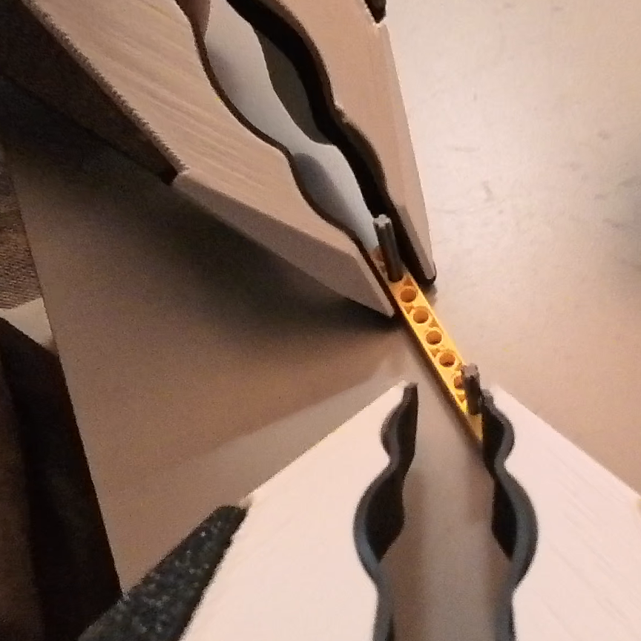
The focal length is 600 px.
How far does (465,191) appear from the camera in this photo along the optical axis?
0.667ft

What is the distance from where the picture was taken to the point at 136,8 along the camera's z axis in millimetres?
157

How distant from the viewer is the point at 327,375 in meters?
0.181

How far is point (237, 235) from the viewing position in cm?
21.5

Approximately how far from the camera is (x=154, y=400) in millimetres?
190

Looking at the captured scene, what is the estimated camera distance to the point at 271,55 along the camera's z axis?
0.666 feet

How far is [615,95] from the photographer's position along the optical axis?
210 mm

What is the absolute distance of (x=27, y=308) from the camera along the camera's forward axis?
345mm

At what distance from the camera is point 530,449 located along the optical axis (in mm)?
101
